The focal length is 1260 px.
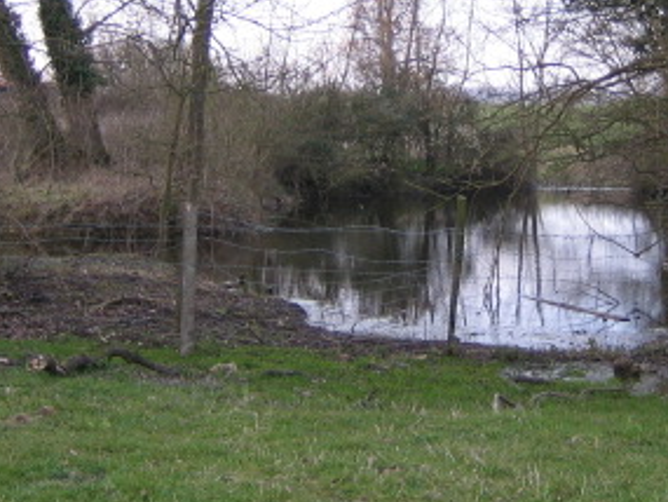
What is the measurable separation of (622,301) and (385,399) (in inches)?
431

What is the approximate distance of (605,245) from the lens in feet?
89.8

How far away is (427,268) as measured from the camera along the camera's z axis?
2350cm

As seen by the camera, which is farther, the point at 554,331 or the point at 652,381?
the point at 554,331

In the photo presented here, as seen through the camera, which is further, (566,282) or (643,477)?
(566,282)

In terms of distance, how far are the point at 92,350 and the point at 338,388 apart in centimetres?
270

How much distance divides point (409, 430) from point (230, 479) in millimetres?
2011

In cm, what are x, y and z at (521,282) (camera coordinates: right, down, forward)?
(318, 54, 2130)

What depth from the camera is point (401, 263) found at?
23.2 metres

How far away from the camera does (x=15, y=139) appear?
21.6m

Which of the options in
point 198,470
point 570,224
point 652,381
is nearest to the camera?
point 198,470

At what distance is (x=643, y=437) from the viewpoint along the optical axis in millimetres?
8841

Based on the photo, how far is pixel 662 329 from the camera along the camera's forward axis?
18315 mm

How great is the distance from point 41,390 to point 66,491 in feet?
10.5

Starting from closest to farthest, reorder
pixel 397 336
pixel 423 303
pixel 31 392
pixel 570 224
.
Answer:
pixel 31 392 → pixel 397 336 → pixel 423 303 → pixel 570 224

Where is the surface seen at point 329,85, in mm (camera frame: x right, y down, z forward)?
(-134, -4925, 37508)

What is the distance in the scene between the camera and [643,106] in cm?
1402

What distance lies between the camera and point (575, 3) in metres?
13.7

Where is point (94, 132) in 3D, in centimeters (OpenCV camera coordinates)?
(-467, -234, 2517)

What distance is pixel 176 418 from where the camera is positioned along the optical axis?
348 inches

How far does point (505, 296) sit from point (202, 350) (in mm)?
9005

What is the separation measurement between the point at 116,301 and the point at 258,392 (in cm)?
575

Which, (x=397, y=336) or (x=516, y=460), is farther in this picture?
(x=397, y=336)
